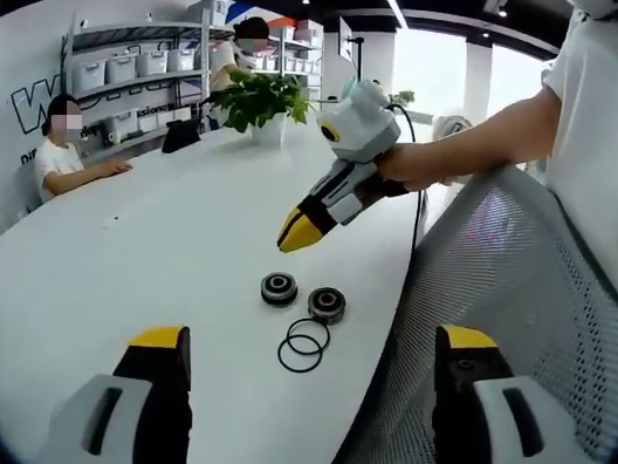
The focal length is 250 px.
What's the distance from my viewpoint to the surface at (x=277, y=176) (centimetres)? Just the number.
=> 64.0
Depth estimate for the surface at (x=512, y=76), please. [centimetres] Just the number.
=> 300.0
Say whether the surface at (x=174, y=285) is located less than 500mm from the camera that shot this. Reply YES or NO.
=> YES.
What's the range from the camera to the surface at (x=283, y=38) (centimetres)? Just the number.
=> 292.1
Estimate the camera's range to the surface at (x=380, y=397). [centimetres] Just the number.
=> 18.5
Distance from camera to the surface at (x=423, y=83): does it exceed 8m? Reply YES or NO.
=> NO.
